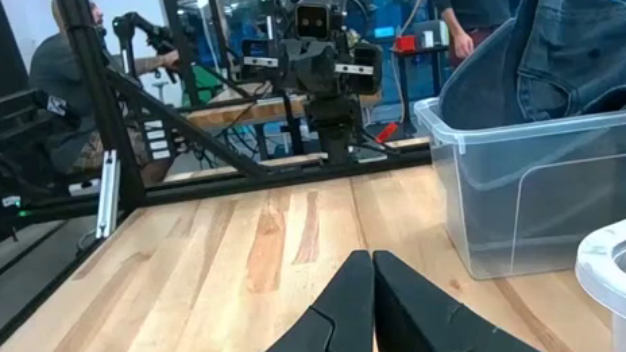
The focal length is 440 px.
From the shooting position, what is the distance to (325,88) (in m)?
0.562

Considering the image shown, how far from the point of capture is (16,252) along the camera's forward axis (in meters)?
3.002

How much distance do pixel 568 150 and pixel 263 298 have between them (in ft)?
1.032

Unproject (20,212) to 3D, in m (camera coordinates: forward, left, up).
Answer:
(0.810, 0.524, -0.067)

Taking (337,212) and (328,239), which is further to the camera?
(337,212)

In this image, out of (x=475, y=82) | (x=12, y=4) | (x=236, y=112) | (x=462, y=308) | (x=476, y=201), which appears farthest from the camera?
(x=12, y=4)

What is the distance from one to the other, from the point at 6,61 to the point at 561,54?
3.724 m

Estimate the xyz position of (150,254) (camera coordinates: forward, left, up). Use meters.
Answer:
(0.593, 0.216, -0.105)

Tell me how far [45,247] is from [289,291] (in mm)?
3138

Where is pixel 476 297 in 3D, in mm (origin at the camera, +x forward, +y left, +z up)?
(385, -149, -110)

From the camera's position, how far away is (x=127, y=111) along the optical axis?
29.26 inches

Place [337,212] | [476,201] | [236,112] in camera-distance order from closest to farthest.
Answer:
1. [476,201]
2. [337,212]
3. [236,112]

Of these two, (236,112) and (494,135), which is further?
(236,112)

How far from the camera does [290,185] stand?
772 millimetres

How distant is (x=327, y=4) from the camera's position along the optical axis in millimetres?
557

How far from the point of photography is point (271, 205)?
0.693m

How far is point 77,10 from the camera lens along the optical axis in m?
0.677

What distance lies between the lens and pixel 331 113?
0.727 meters

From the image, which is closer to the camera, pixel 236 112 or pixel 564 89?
pixel 564 89

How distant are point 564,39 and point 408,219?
0.268 m

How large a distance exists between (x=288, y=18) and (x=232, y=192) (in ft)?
1.056

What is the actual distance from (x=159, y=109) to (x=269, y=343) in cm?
48.2

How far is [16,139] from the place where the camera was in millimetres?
815
